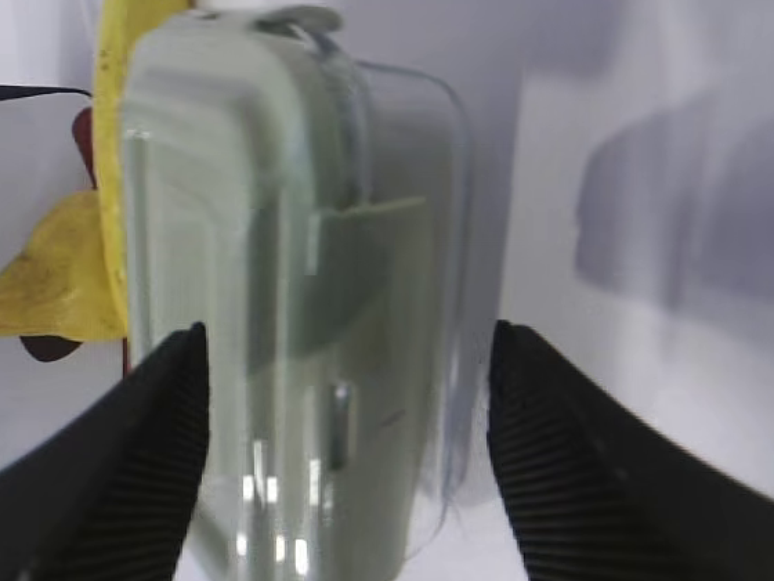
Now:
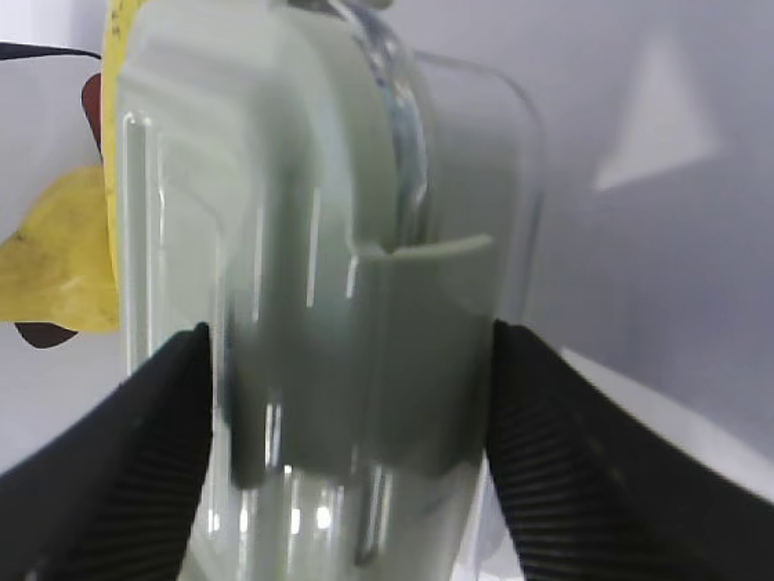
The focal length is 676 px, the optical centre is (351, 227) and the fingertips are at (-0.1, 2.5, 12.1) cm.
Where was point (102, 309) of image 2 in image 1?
[102, 317]
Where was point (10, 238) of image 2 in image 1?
[15, 259]
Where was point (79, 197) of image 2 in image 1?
[76, 217]
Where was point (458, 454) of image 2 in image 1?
[407, 366]
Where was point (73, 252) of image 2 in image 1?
[73, 267]
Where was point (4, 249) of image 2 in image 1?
[10, 269]
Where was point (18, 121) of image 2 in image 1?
[16, 155]
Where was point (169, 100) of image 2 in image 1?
[165, 116]
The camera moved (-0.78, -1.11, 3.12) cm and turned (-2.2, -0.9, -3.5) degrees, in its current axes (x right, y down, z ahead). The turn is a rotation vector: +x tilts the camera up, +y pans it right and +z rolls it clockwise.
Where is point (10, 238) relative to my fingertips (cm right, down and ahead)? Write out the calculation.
Same point in image 1: (15, 259)
Lens distortion: small
With the camera's turn undone = (15, 259) rotated by (2.2, 0.9, 3.5) degrees = (28, 213)
Parallax in y = 213 - 238 = -25 px
Pixels from centre = 213 - 227 = -14 px
Depth = (focal length × move down - pixels from centre × move ahead) / parallax = (676 × (-1.11) - (-14) × 3.12) / (-25) = (-750.36 - (-43.68)) / (-25) = -706.68 / (-25) = 28.3 cm
Right of the camera = (x - centre x) × depth / focal length = (10 - 351) × 28.3 / 676 = -14.3 cm
Down from the camera = (y - centre y) × depth / focal length = (238 - 227) × 28.3 / 676 = 0.5 cm
Offset = (right, down, depth) - fingertips = (-14.3, 0.5, 28.3) - (-0.1, 2.5, 12.1) = (-14.2, -2.0, 16.2) cm
Would the fingertips close on that exact spot? no
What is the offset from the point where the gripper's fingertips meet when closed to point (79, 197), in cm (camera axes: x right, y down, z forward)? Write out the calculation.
Same point in image 1: (76, 217)
Lens distortion: small
With the camera's turn undone = (76, 217) rotated by (2.2, 0.9, 3.5) degrees = (90, 175)
Parallax in y = 175 - 197 = -22 px
Pixels from centre = 175 - 227 = -52 px
Depth = (focal length × move down - pixels from centre × move ahead) / parallax = (676 × (-1.11) - (-52) × 3.12) / (-22) = (-750.36 - (-162.24)) / (-22) = -588.12 / (-22) = 26.7 cm
Right of the camera = (x - centre x) × depth / focal length = (79 - 351) × 26.7 / 676 = -10.7 cm
Down from the camera = (y - centre y) × depth / focal length = (197 - 227) × 26.7 / 676 = -1.2 cm
Offset = (right, down, depth) - fingertips = (-10.7, -1.2, 26.7) - (-0.1, 2.5, 12.1) = (-10.6, -3.7, 14.6) cm
Would the fingertips close on that exact spot? no
